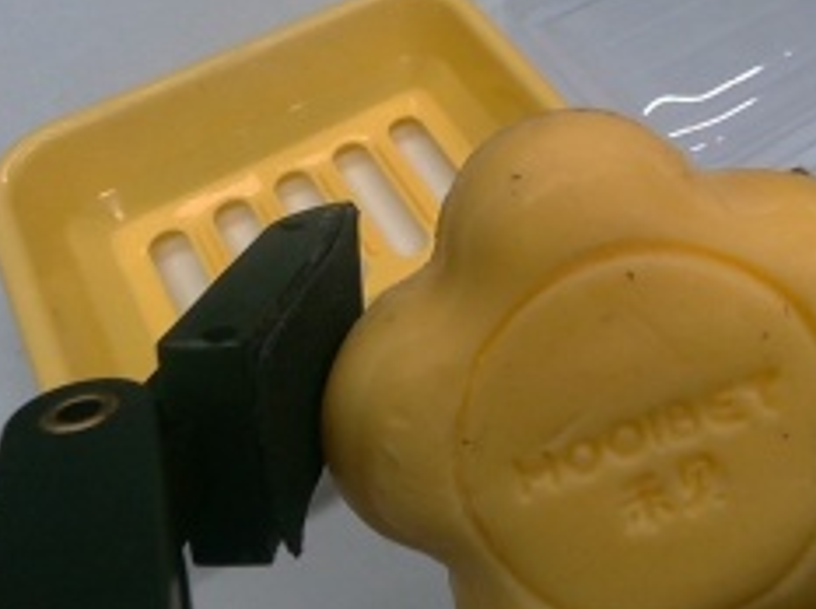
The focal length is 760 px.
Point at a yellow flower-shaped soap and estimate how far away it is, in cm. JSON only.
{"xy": [625, 421], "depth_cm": 6.9}
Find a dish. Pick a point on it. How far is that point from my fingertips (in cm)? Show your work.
Where the fingertips would meet: pixel (590, 260), depth ≈ 11.4 cm
Dish: pixel (99, 173), depth ≈ 19.1 cm
Ahead = object depth - fingertip depth = 19.1 - 11.4 = 7.7 cm
Right of the fingertips ≈ -11.7 cm
Down from the fingertips ≈ -1.7 cm
Distance = √(ahead² + right² + down²) = √(7.7² + (-11.7)² + (-1.7)²) = 14.1 cm
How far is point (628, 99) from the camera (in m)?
0.236
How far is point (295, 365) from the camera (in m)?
0.074
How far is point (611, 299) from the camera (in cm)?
6.7
